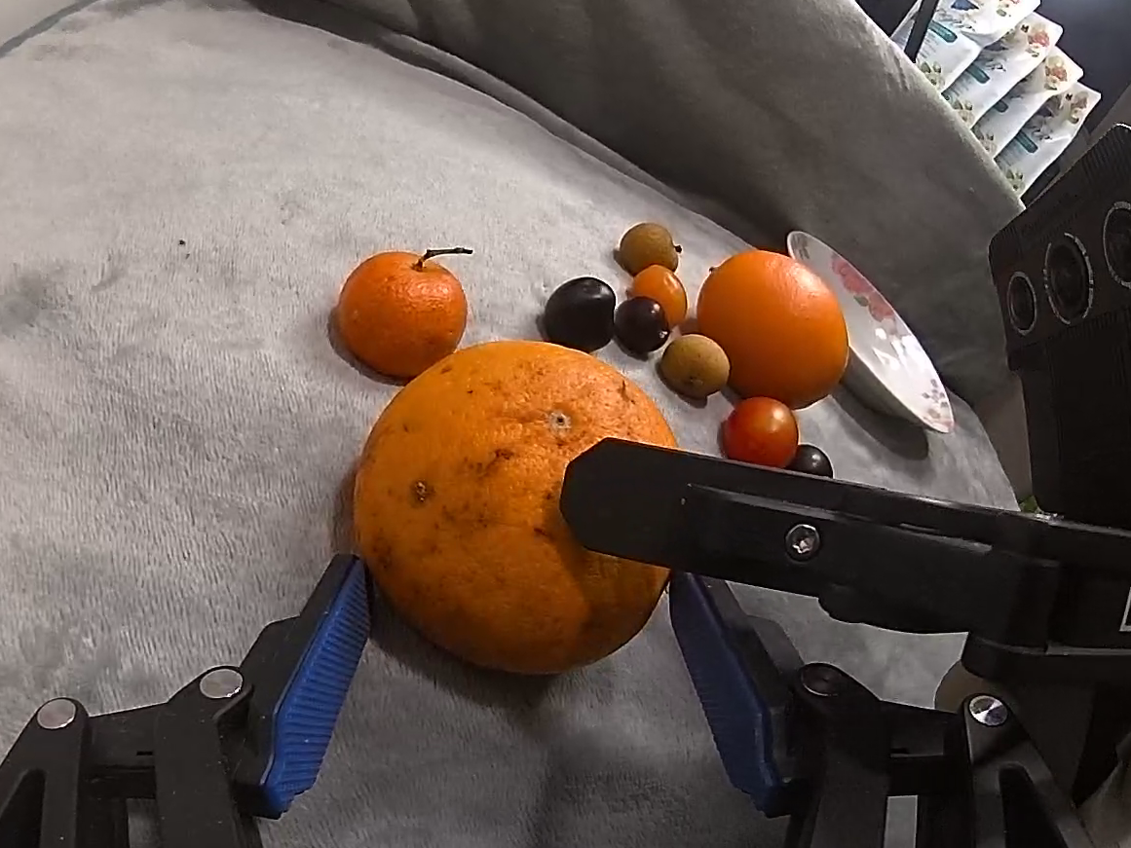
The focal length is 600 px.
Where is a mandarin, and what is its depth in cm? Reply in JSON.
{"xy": [401, 312], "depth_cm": 15.3}
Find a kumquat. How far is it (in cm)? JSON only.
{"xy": [659, 293], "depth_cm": 25.1}
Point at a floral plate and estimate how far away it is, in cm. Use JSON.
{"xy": [894, 346], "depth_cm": 40.6}
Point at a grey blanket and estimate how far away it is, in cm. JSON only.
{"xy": [46, 346], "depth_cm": 11.1}
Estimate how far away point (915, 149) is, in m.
0.333
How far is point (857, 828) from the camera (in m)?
0.047
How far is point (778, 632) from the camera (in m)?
0.089
